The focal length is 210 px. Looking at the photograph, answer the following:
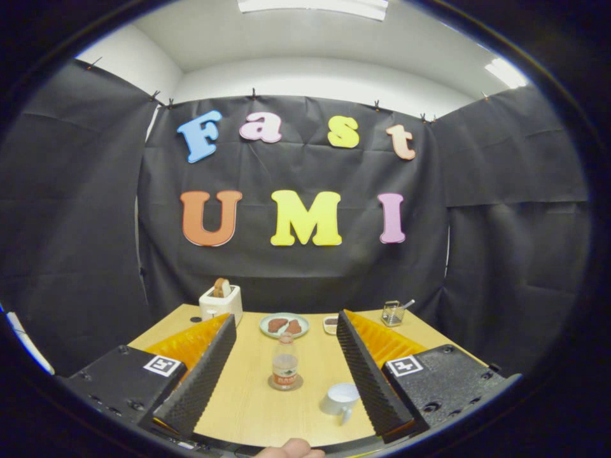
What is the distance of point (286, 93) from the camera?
1045 mm

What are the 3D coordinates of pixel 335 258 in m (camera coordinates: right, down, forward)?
(0.144, 0.162, 0.989)

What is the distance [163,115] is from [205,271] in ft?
3.662

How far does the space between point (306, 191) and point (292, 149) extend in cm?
27.3

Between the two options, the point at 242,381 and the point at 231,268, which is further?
the point at 231,268

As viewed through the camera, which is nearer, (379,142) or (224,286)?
(224,286)

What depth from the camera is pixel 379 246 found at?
1.026 m

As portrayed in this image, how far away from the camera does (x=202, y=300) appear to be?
2.069 feet

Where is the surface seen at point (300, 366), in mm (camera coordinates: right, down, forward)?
(-4, 459, 485)

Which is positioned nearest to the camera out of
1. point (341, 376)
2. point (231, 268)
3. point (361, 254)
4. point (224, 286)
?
point (341, 376)

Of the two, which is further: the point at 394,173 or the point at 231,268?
the point at 394,173

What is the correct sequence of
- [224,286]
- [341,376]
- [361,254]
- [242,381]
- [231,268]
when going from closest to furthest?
[242,381]
[341,376]
[224,286]
[231,268]
[361,254]

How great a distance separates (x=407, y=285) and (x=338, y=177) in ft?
2.574

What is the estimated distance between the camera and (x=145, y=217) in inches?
32.44

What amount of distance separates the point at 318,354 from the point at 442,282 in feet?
3.225

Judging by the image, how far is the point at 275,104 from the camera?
1004mm

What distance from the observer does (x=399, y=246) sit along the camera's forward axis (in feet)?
3.458

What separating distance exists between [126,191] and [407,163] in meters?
1.545

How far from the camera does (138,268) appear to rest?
2.574 feet

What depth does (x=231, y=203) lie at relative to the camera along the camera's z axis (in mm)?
941

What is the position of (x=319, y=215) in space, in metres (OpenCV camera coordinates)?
(0.066, -0.076, 1.000)

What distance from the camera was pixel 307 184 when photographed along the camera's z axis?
39.67 inches

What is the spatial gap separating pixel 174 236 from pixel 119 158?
56.6cm
